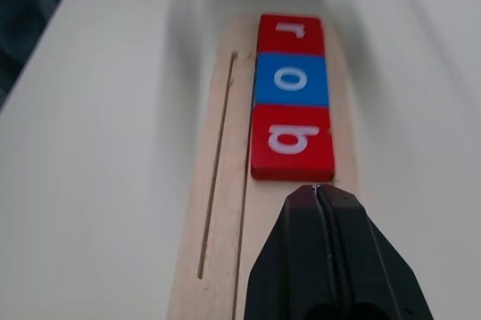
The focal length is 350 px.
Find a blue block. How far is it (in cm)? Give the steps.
Pixel: (288, 78)
Edges: (255, 77), (327, 81)
Apparent size = sqrt((327 - 255)^2 + (81 - 77)^2) = 72 px
True size: about 3.1 cm
Distance from the camera = focal length * true size / apparent size = 350 * 3.1 / 72 = 15.1 cm
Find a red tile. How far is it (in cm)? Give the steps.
Pixel: (292, 143)
Edges: (252, 141), (332, 145)
Apparent size = sqrt((332 - 252)^2 + (145 - 141)^2) = 80 px
True size: about 3.0 cm
Distance from the camera = focal length * true size / apparent size = 350 * 3.0 / 80 = 13.1 cm
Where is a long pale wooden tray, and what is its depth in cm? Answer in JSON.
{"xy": [235, 208], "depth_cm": 12.8}
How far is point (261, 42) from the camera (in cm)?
16.0
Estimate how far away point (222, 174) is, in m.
0.135
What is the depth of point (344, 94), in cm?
17.5
